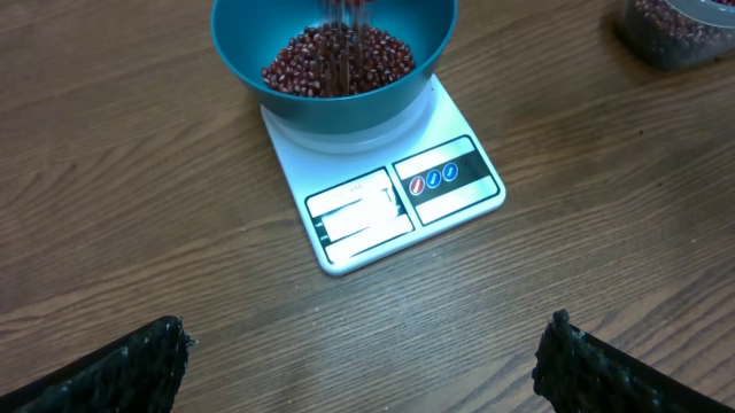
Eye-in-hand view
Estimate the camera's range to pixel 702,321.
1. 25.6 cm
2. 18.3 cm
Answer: 1. 25.6 cm
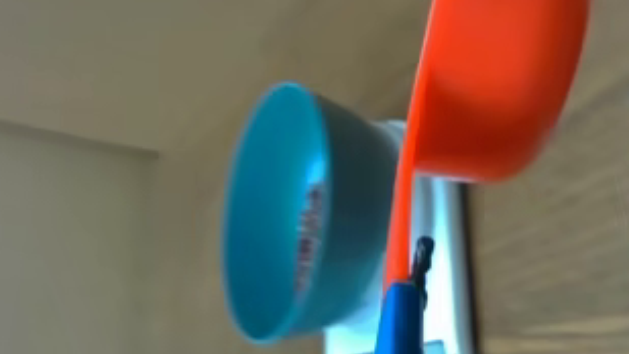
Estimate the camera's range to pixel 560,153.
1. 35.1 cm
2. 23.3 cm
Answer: 1. 35.1 cm
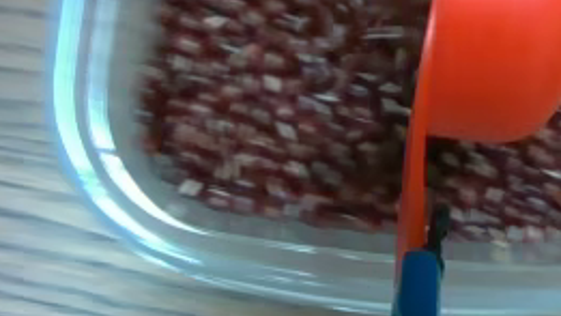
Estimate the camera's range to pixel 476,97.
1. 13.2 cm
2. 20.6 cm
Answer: 1. 13.2 cm
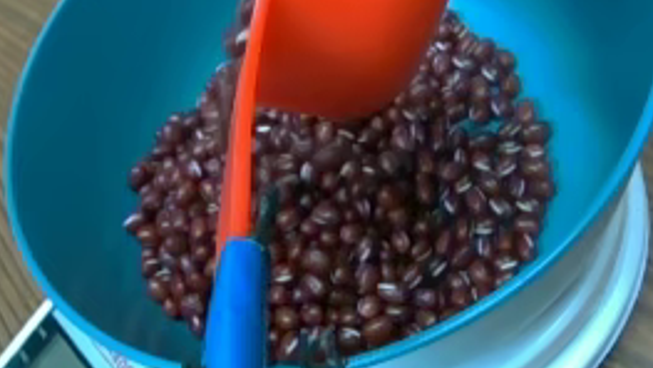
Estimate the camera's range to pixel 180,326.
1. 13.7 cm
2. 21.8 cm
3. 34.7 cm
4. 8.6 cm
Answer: 2. 21.8 cm
